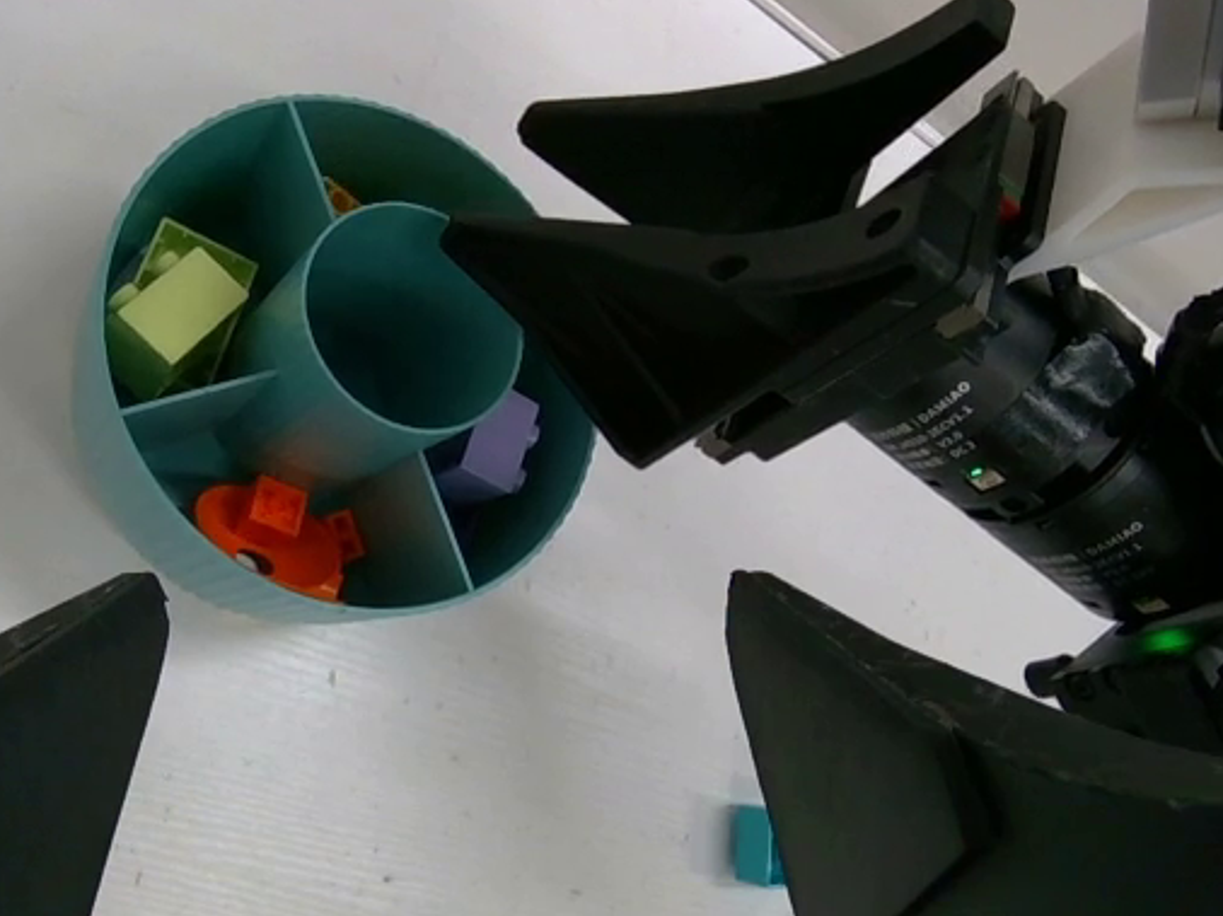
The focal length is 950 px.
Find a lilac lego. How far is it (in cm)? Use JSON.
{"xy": [487, 474], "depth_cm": 28.7}
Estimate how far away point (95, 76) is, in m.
0.333
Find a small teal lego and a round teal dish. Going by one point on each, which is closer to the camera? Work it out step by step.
Small teal lego: pixel (755, 856), depth ≈ 39.7 cm
Round teal dish: pixel (240, 180), depth ≈ 28.9 cm
Depths: 28.9 < 39.7
Answer: round teal dish
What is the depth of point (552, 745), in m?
0.375
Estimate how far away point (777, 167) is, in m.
0.246
